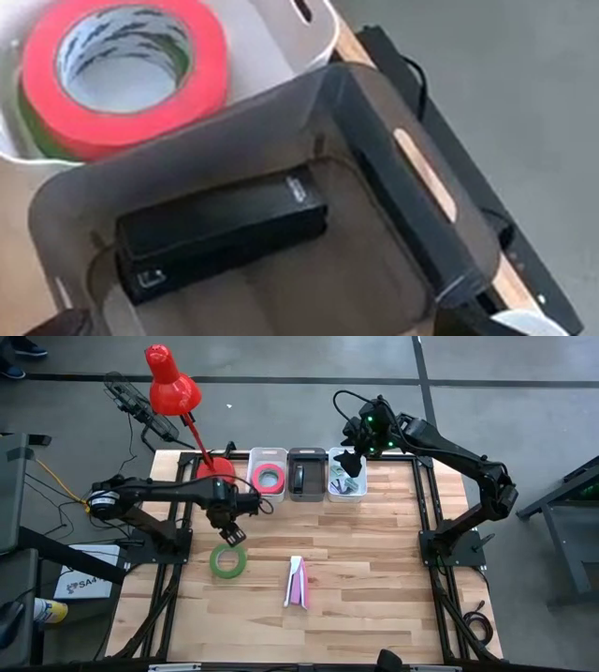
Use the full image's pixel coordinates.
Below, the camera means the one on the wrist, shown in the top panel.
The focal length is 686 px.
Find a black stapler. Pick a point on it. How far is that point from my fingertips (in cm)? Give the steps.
Where the fingertips would meet: pixel (275, 332), depth ~ 10.9 cm
Black stapler: pixel (219, 237), depth ~ 36.1 cm
Forward = object depth - fingertip depth = 36.1 - 10.9 = 25.2 cm
Right of the fingertips ~ -0.5 cm
Down from the fingertips ~ -0.7 cm
Total distance = sqrt(forward**2 + right**2 + down**2) = sqrt(25.2**2 + (-0.5)**2 + (-0.7)**2) = 25.2 cm
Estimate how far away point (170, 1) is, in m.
0.413
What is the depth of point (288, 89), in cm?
36.3
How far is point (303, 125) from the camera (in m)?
0.400
